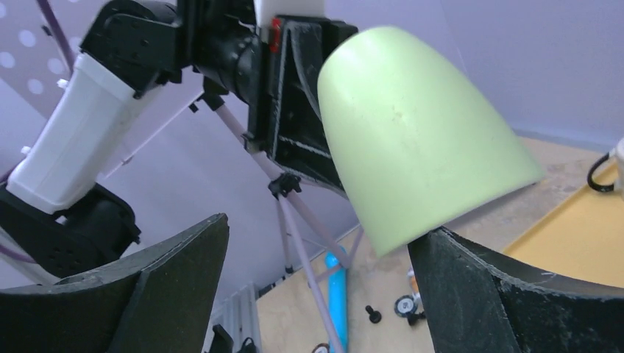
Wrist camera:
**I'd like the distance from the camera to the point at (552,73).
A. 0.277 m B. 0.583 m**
B. 0.583 m

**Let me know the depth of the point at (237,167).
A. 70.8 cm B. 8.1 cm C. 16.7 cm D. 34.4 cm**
A. 70.8 cm

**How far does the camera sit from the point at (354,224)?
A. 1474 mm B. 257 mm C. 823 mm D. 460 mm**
C. 823 mm

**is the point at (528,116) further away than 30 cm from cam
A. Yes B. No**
A. Yes

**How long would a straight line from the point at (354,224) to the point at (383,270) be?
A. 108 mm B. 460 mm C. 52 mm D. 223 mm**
D. 223 mm

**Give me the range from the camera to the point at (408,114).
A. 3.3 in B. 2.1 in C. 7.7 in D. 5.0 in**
D. 5.0 in

